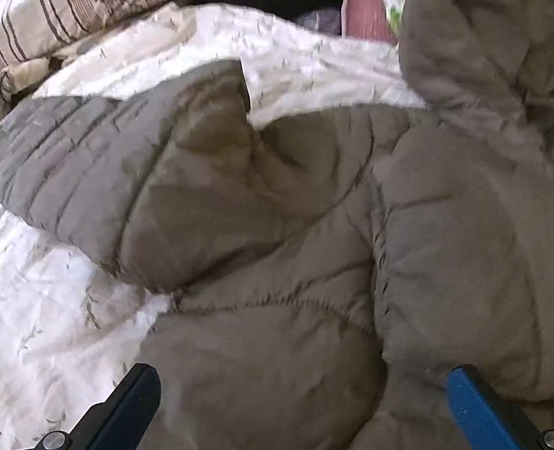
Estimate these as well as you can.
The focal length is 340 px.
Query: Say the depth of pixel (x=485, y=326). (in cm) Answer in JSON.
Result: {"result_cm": 9.2}
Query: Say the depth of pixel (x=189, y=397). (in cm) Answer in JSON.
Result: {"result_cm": 11.0}
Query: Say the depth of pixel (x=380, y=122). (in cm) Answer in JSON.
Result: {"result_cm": 25.6}
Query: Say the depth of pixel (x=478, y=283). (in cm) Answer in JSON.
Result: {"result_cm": 9.9}
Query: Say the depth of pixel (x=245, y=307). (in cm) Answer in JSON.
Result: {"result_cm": 14.5}
